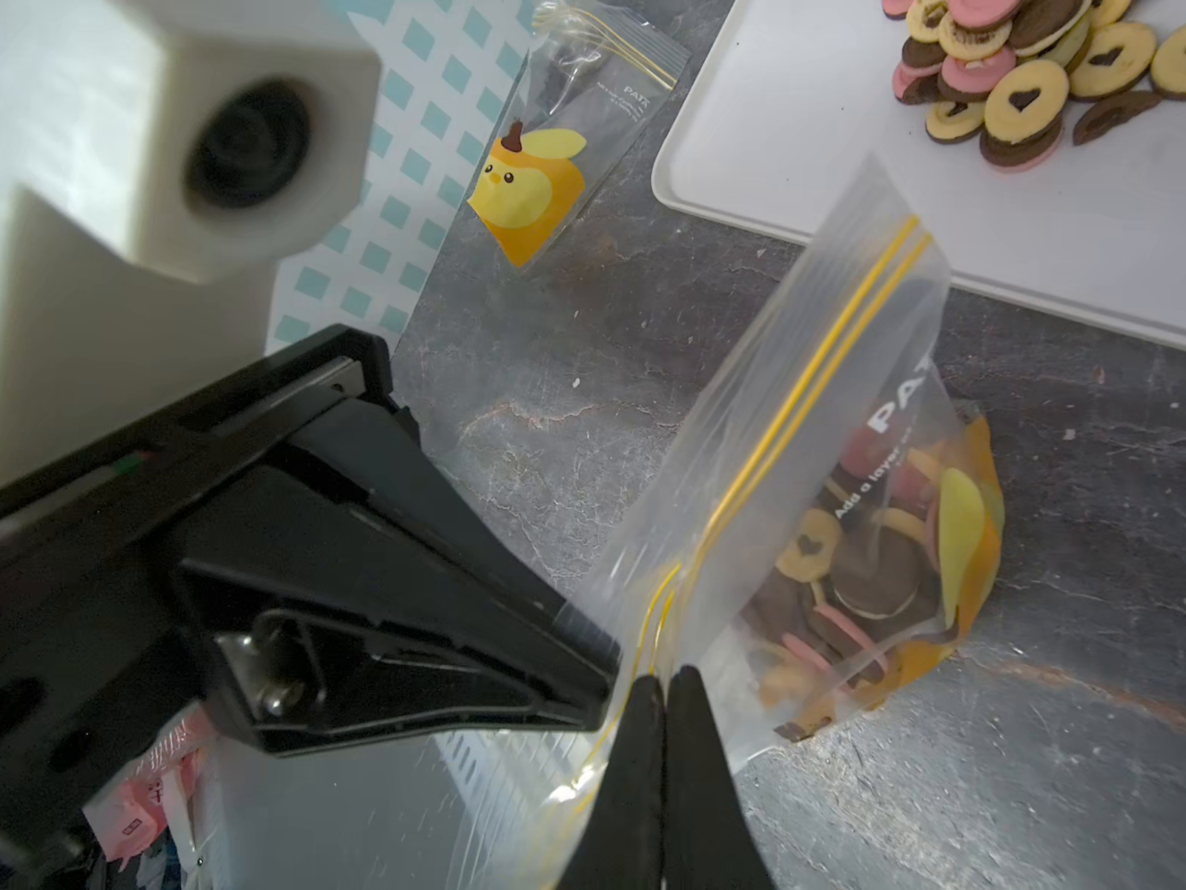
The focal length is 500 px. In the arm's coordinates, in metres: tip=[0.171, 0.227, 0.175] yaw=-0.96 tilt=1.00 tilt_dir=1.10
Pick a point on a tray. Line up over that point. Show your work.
Tray: at (1183, 233)
Spot straight below the gripper: (883, 673)
Offset right in the picture ~ 0.134 m
Offset up in the picture ~ 0.151 m
Picture right, in the arm's axes = (cos(yaw), sin(yaw)) = (cos(-0.96), sin(-0.96)) = (0.574, -0.819)
Picture up, in the arm's axes = (-sin(yaw), cos(yaw)) = (0.819, 0.574)
Move = offset right * picture right + offset up * picture up = 0.134 * (0.574, -0.819) + 0.151 * (0.819, 0.574) = (0.201, -0.023) m
Goal = tip + move = (0.171, 0.227) + (0.201, -0.023) = (0.372, 0.204) m
Distance to move = sqrt(0.201**2 + (-0.023)**2) = 0.202 m
Lined up to begin with (within 0.02 m)? 0.202 >= 0.02, so no
